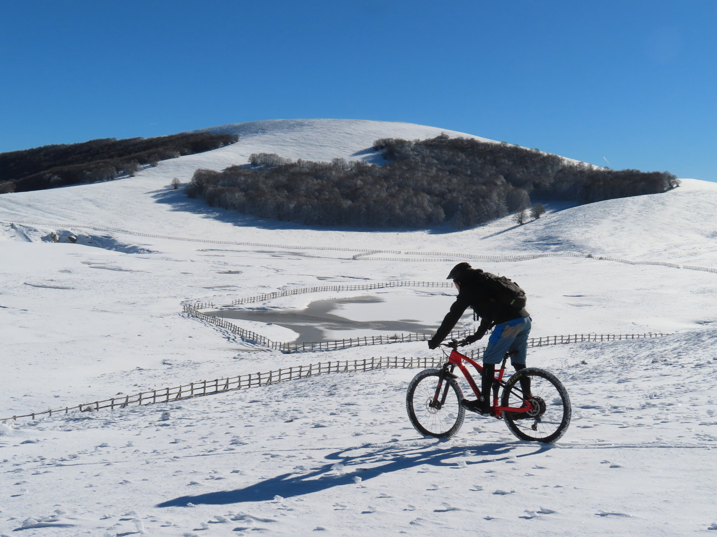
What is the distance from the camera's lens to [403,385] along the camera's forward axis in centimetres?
1365

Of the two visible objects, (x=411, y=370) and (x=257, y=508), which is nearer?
(x=257, y=508)

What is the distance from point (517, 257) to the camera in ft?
222

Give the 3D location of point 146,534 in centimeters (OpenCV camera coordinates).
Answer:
(-176, 221, 445)

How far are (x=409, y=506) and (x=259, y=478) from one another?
186cm

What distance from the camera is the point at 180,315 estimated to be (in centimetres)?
3304

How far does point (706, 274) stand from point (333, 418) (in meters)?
53.0

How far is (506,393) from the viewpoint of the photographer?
21.3 ft

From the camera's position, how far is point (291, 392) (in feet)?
48.7

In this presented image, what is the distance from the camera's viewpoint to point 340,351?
989 inches

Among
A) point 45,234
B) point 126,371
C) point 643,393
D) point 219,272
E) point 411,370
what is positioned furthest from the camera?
point 45,234

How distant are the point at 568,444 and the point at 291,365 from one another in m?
16.7

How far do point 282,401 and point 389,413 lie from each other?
4132 mm

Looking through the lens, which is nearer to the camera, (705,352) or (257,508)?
(257,508)

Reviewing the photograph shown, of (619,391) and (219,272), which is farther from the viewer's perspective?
(219,272)

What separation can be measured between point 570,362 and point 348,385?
712 centimetres

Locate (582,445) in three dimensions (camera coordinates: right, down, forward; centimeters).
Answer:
(266, 210, 637)

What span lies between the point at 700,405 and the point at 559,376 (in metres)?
5.16

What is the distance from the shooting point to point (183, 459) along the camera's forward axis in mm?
7084

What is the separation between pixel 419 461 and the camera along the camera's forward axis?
6.11 metres

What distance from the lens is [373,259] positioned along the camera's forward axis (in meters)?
64.9

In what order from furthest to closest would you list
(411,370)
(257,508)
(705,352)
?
(411,370) > (705,352) > (257,508)

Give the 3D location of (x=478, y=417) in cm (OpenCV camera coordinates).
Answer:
(181, 225, 807)
